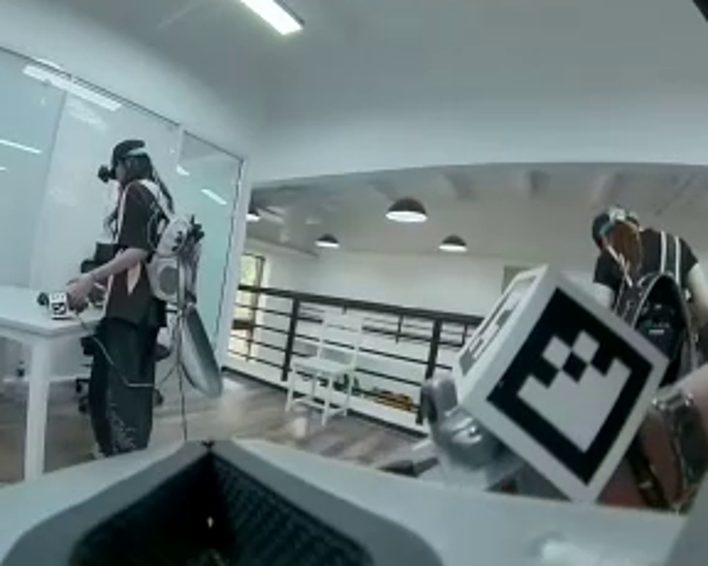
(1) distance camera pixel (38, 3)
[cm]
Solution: 148.5 cm
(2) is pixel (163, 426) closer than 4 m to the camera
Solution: Yes
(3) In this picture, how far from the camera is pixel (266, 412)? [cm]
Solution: 275.5 cm
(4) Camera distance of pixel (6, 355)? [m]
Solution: 1.654 m
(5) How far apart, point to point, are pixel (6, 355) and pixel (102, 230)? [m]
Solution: 1.161 m
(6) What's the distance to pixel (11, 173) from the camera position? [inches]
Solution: 62.2 in
